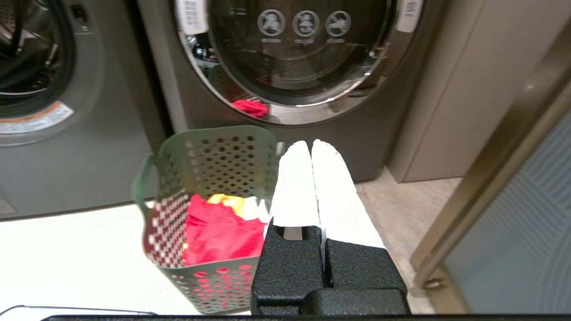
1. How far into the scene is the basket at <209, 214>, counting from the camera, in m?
0.770
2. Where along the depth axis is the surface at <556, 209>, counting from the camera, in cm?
42.0
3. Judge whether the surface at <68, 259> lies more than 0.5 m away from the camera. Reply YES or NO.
YES
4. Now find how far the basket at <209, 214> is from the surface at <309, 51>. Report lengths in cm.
48.6
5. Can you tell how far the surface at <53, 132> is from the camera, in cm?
69.8
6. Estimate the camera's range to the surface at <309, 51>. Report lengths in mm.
660
